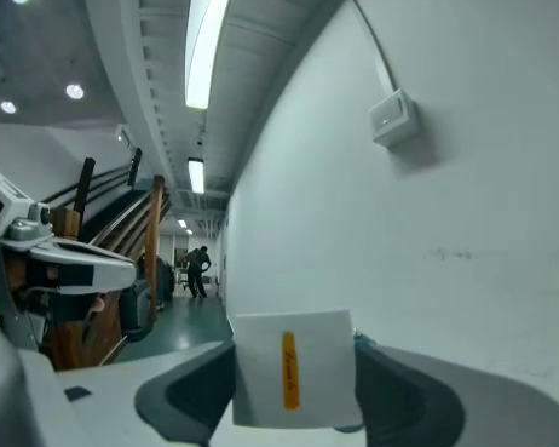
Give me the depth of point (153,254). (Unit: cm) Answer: 249.5 centimetres
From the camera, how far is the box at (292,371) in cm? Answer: 7.3 centimetres
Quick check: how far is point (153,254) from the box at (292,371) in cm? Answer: 311.9 centimetres
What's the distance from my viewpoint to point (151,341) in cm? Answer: 171.3 centimetres
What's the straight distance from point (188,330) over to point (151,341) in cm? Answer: 55.6 centimetres
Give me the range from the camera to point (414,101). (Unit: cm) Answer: 27.9 centimetres
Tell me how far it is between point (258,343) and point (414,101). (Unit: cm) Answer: 45.5 centimetres
